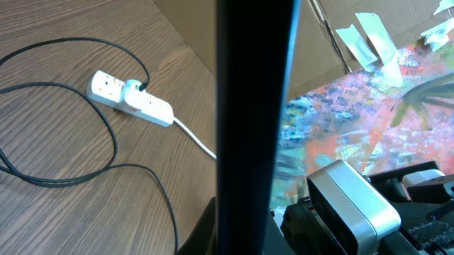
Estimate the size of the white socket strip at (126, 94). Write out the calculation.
Actual span ~ 20.0 cm
Edges: (90, 81), (172, 112)
Span in the image = sqrt((172 - 90)**2 + (112 - 81)**2) = 88 px
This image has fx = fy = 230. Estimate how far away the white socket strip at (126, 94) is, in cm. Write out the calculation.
Distance from the camera = focal length * actual span / span in the image = 230 * 20.0 / 88 = 52.3 cm
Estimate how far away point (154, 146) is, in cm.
54.4
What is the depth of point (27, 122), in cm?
35.6
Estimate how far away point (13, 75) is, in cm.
36.7
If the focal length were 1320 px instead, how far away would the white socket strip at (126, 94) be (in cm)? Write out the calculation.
Distance from the camera = focal length * actual span / span in the image = 1320 * 20.0 / 88 = 300.0 cm
